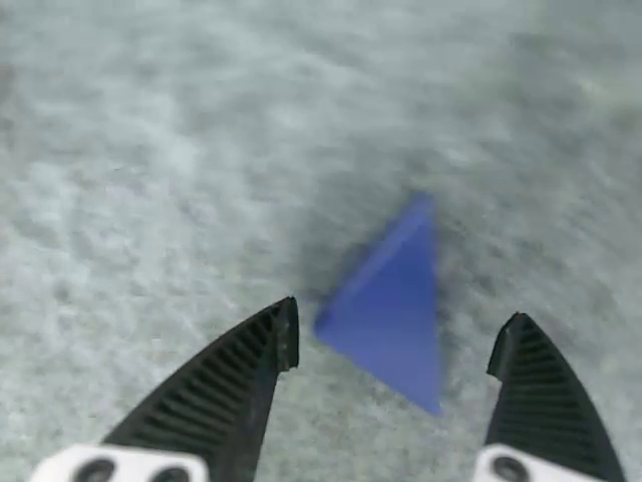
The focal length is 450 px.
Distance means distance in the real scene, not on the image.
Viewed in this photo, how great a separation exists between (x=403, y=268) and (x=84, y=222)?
0.282 ft

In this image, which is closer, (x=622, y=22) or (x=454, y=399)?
(x=622, y=22)

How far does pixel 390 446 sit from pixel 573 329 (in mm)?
69

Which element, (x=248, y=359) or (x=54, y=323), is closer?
(x=248, y=359)

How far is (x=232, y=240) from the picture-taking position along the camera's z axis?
124 millimetres

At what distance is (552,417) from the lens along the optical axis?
3.38 inches

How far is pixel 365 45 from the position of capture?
10.8 cm

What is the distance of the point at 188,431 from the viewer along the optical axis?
0.269 ft

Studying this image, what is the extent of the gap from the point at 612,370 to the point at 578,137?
0.248 feet

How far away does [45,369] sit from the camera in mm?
137

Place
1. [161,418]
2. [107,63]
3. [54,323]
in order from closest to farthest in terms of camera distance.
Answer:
[161,418] < [107,63] < [54,323]

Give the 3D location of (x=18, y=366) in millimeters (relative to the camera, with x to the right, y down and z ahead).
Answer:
(-94, 38, 136)

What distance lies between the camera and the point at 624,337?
0.14 m

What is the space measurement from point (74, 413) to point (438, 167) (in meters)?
0.13

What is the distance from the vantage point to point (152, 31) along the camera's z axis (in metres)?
0.11

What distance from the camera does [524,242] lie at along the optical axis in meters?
0.13

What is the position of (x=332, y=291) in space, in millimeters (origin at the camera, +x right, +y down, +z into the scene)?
(0, 15, 130)

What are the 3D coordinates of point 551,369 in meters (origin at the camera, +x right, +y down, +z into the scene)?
(0.047, 0.028, 0.098)

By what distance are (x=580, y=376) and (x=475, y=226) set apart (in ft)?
0.21

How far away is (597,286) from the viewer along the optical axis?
13.2 cm

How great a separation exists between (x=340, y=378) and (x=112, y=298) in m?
0.07

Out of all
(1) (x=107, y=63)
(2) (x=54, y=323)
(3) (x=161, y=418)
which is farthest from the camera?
(2) (x=54, y=323)

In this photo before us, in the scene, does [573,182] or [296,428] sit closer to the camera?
[573,182]
